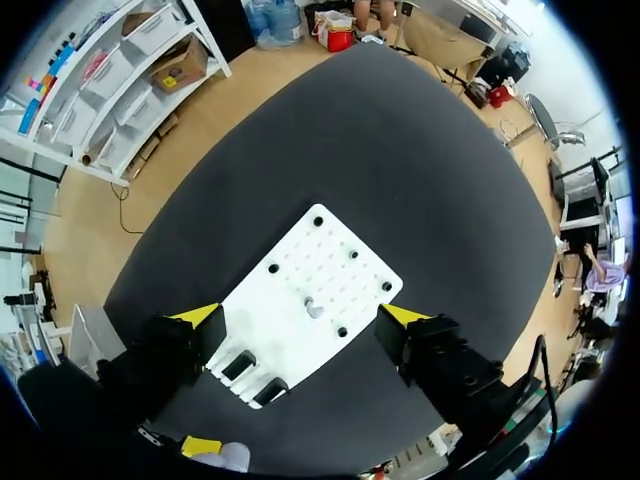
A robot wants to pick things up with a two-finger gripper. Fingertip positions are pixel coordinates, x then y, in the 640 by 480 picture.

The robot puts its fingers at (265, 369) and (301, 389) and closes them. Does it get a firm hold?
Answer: Yes

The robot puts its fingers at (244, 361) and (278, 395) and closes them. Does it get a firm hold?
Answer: No

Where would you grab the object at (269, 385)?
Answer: [[261, 378], [284, 394]]

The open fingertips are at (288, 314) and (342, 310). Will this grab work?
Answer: Yes

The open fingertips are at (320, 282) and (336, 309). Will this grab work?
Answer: No

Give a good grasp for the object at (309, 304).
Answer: [[303, 314], [325, 294]]

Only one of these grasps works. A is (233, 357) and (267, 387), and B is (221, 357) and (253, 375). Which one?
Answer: B

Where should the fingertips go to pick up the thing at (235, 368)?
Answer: [[231, 351], [253, 372]]

